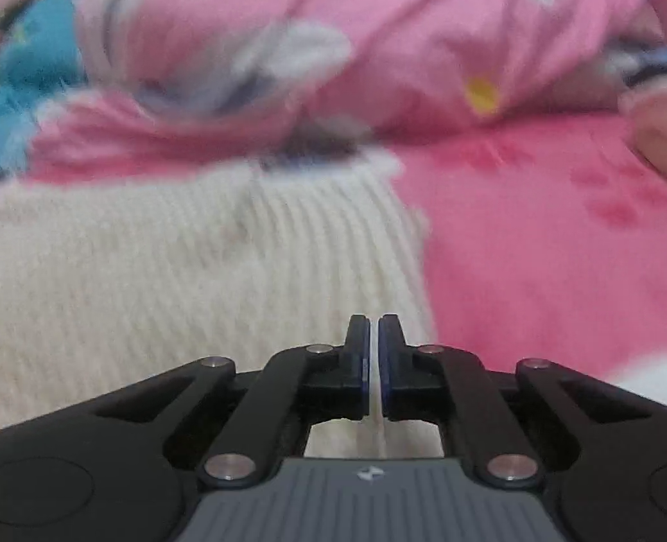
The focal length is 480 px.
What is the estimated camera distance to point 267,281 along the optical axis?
0.249 m

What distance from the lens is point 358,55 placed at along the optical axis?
522mm

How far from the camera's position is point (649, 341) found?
0.213 meters

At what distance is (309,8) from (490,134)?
0.290 meters

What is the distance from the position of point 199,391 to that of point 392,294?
6.04 inches

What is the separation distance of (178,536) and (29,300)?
9.91 inches

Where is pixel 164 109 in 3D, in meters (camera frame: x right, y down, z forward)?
(-0.238, -0.217, 0.608)

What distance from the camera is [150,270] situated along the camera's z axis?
0.263 metres

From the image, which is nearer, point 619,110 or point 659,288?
point 659,288

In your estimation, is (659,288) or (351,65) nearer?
(659,288)

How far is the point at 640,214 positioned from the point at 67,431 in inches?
17.07

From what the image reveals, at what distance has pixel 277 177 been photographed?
0.356 metres

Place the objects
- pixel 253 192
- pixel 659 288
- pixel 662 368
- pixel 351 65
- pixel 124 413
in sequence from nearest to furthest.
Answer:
pixel 124 413
pixel 662 368
pixel 659 288
pixel 253 192
pixel 351 65

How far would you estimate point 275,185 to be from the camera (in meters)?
0.343

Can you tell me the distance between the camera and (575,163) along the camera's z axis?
1.617 feet

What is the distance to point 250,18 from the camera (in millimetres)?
535

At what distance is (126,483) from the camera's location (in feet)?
0.179

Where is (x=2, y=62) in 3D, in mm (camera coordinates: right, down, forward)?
(-830, -476, 891)

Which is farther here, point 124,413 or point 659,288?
point 659,288

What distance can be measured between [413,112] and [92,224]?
15.89 inches

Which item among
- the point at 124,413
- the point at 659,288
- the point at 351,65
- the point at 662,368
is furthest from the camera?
the point at 351,65

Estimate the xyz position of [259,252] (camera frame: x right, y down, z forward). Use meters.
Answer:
(-0.042, -0.010, 0.273)

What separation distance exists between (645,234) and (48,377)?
0.411 metres
